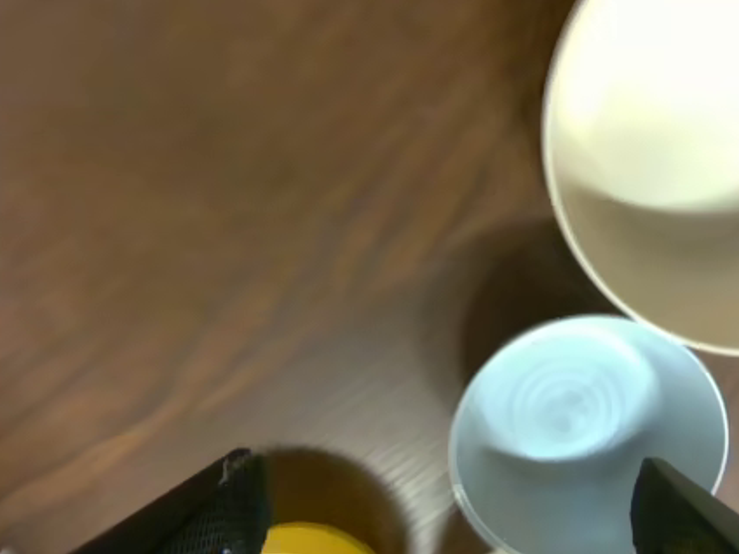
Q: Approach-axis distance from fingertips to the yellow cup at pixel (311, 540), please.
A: Around 13.1 cm forward.
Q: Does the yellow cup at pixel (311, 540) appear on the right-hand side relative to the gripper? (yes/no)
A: no
